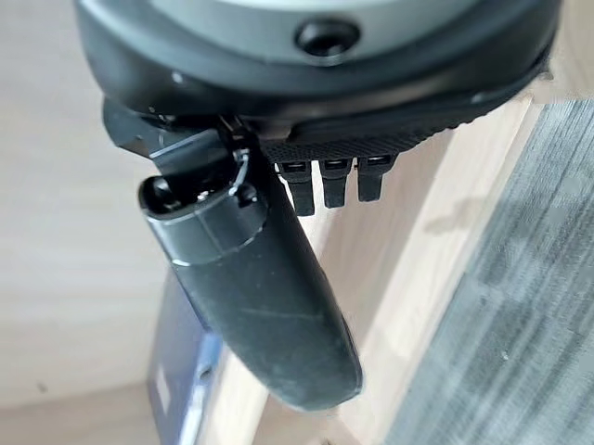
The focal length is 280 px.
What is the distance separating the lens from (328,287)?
82 mm

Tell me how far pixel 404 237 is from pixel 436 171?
0.152 meters

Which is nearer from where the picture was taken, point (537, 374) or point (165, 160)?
point (165, 160)

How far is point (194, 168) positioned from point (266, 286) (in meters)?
0.032

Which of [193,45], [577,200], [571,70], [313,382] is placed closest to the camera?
[193,45]

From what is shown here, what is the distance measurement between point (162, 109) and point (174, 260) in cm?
3.2

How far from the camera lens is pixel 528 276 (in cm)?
51.4

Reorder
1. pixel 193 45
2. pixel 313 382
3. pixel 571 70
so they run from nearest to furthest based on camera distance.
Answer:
1. pixel 193 45
2. pixel 313 382
3. pixel 571 70

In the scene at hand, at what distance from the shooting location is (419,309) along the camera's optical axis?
597 mm

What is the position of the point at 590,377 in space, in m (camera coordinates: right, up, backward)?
(0.468, -0.232, -0.437)

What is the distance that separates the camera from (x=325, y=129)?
0.064 m

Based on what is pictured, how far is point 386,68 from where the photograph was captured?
47 mm

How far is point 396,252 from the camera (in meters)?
0.635

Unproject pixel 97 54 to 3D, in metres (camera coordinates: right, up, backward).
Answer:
(-0.033, 0.030, -0.047)

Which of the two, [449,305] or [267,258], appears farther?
[449,305]

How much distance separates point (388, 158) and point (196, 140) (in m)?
0.081

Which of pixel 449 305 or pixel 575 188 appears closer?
pixel 575 188

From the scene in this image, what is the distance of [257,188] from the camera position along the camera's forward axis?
0.062 meters

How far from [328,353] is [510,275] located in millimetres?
602

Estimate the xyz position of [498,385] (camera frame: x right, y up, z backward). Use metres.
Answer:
(0.385, -0.291, -0.534)

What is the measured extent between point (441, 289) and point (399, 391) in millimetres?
251

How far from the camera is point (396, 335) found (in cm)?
62.9

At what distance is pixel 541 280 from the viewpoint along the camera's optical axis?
0.498 meters
